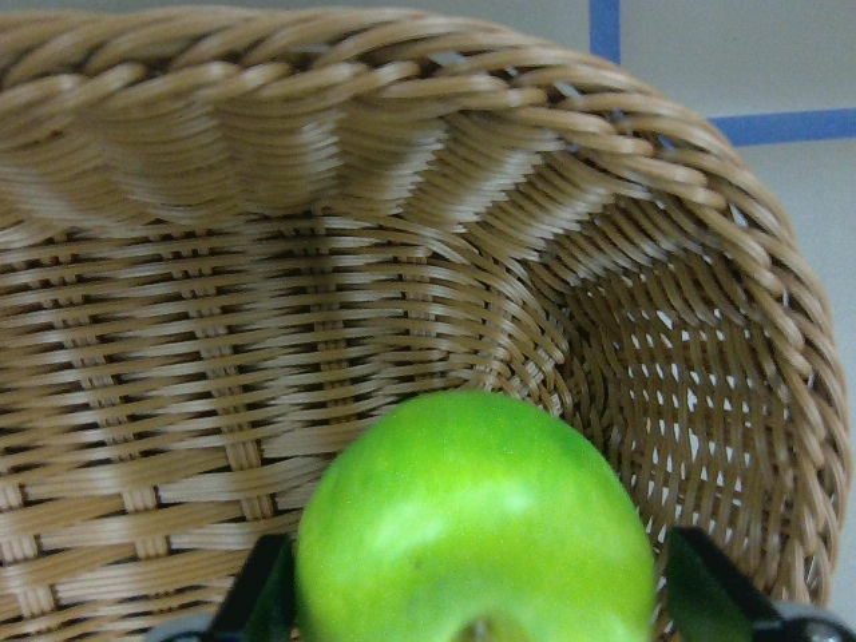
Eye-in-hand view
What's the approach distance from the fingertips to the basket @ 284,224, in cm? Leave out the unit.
2.1

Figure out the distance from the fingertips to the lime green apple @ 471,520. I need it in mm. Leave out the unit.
35

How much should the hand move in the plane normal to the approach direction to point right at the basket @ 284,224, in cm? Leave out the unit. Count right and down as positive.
-5.2, -8.3

